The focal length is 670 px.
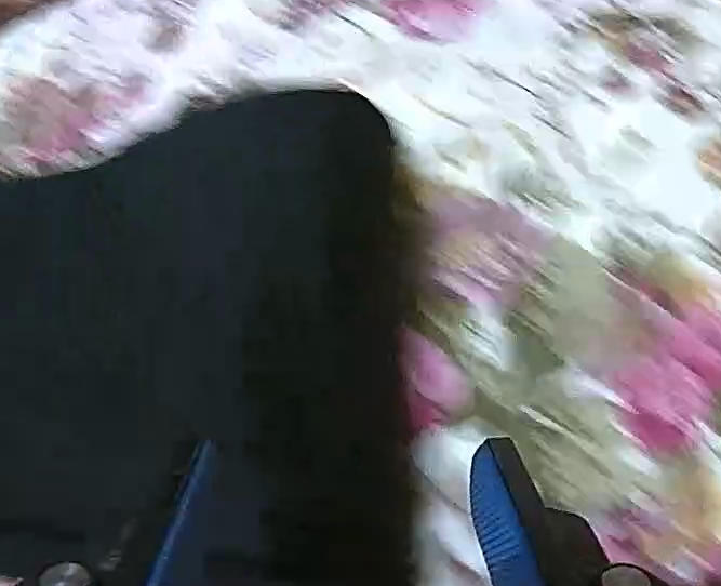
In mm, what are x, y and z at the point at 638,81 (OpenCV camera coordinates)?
(134, -100, 288)

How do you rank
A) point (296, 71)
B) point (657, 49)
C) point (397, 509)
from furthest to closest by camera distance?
point (296, 71) → point (657, 49) → point (397, 509)

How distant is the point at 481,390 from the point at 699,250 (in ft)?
0.330

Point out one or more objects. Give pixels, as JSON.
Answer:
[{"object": "pants", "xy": [129, 335]}]

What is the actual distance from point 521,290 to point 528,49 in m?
0.149

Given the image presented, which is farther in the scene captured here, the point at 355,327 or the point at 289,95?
the point at 289,95

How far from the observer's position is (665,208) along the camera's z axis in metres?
0.246

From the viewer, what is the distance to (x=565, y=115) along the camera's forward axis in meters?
0.291

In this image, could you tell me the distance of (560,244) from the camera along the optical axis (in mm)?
253

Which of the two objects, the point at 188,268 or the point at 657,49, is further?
the point at 657,49

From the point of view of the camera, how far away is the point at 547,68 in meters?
0.311

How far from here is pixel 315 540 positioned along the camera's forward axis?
181 millimetres

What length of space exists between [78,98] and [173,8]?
4.00 inches

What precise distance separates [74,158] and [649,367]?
1.130ft

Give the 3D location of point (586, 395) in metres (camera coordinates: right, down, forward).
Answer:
(0.076, 0.034, 0.213)

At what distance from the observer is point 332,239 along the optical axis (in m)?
0.221

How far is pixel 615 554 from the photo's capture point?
17.8 cm

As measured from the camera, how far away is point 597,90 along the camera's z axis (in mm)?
293
